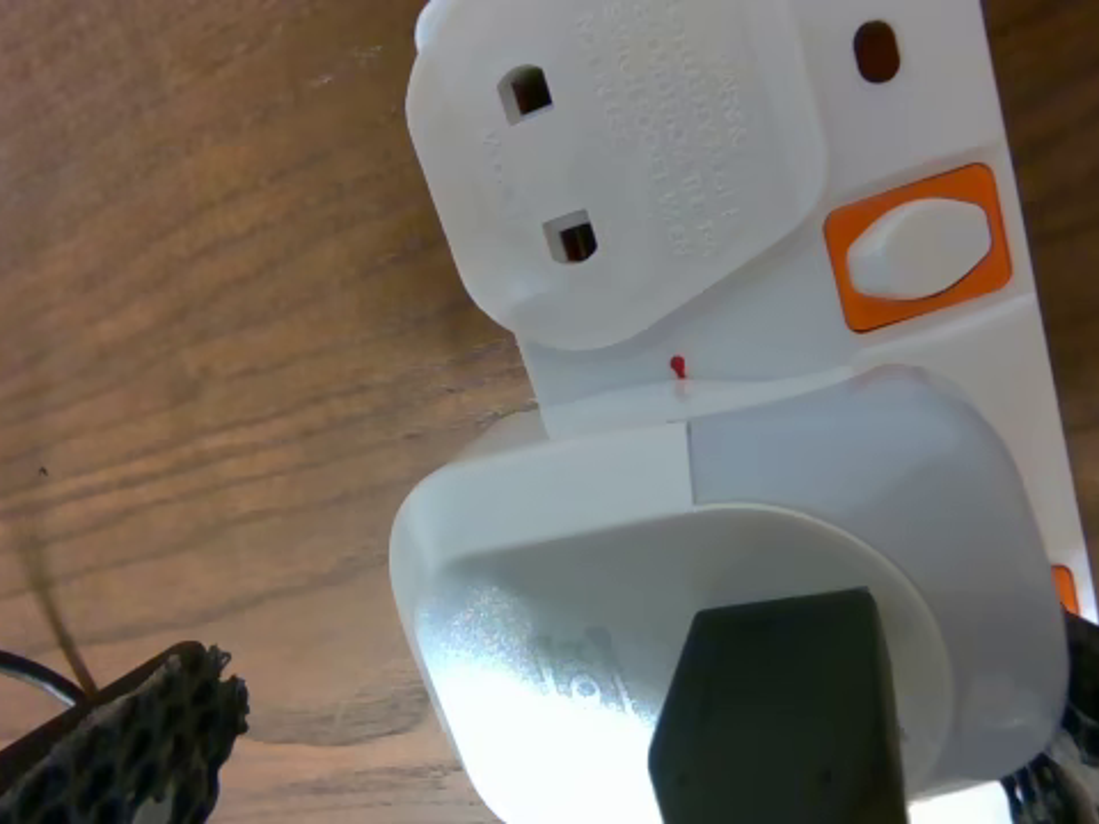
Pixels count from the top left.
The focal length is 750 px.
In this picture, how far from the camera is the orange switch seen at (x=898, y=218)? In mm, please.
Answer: About 88 millimeters.
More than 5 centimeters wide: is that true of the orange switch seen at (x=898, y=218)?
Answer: No.
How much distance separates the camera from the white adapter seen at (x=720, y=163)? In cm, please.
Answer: About 8.8 centimeters.
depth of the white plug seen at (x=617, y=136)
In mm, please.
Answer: About 90 millimeters.
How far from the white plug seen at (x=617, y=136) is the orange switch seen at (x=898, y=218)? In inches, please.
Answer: About 1.4 inches.
